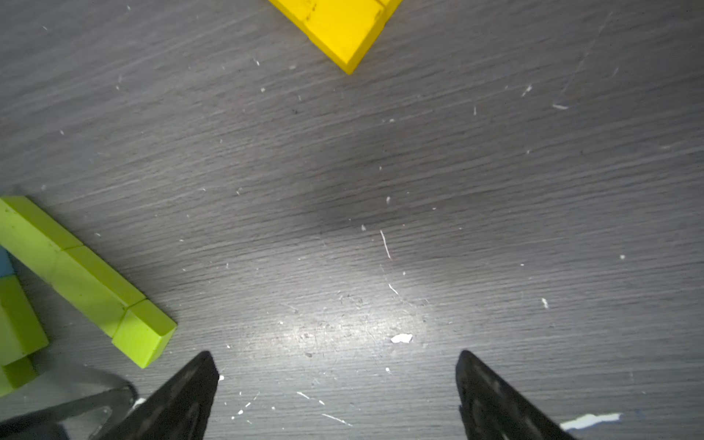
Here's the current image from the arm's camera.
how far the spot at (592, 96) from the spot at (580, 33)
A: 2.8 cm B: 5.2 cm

A: 2.8 cm

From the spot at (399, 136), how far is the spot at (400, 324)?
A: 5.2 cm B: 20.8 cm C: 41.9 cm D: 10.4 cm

D: 10.4 cm

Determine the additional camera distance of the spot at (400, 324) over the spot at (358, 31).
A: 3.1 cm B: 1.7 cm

A: 3.1 cm

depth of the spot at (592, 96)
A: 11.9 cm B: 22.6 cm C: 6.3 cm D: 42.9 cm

A: 11.9 cm

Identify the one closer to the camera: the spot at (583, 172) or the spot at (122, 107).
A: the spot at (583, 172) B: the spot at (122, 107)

A: the spot at (583, 172)

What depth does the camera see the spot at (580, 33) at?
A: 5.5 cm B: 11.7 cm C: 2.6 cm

B: 11.7 cm

